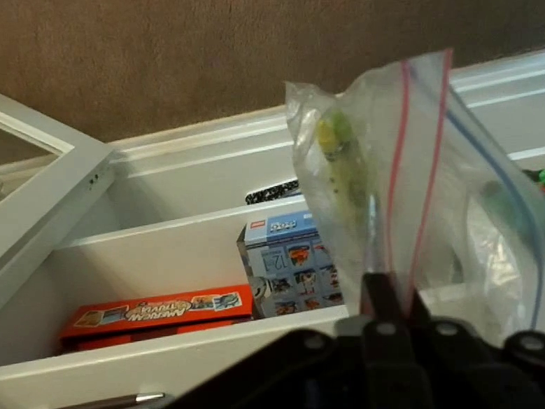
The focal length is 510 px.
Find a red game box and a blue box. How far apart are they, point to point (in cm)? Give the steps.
Red game box: at (117, 323), depth: about 72.7 cm
Blue box: at (288, 263), depth: about 67.2 cm
Gap across the image: about 25.7 cm
Depth gap = 72.7 - 67.2 = 5.5 cm
Total distance = sqrt(gap across the image^2 + depth gap^2) = sqrt(25.7^2 + 5.5^2) = 26.3 cm
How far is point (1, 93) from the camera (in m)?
0.952
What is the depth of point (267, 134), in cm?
98.5
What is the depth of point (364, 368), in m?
0.107
